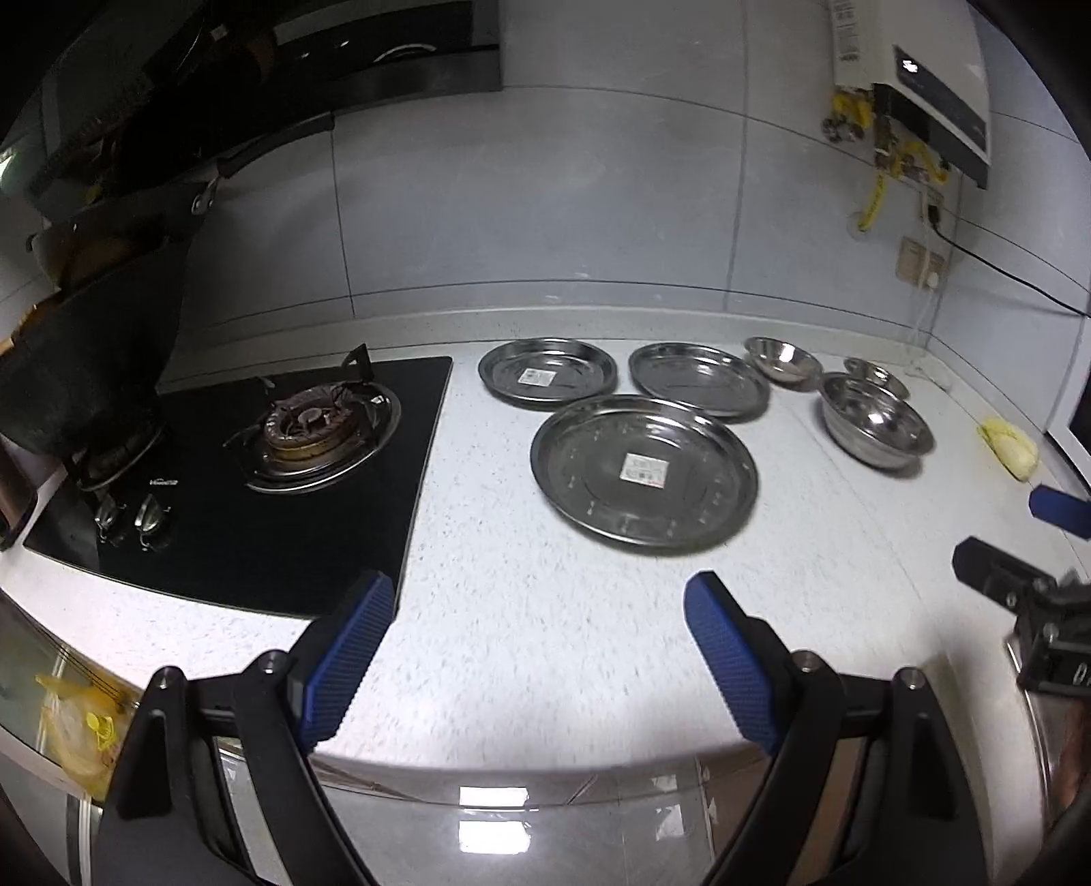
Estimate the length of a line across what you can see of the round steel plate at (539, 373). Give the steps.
Actual span ≈ 16.5 cm
Opposite edges: (479, 373), (616, 373)
Span in pixels = 616 − 479 = 137 px
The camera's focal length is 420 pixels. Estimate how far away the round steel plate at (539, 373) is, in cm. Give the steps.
Distance = focal length × actual span / span in pixels = 420 × 16.5 / 137 = 50.6 cm
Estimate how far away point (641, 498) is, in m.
0.348
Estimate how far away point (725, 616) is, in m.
0.086
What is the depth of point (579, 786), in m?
0.192
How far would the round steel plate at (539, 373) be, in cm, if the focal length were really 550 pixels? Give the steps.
Distance = focal length × actual span / span in pixels = 550 × 16.5 / 137 = 66.2 cm
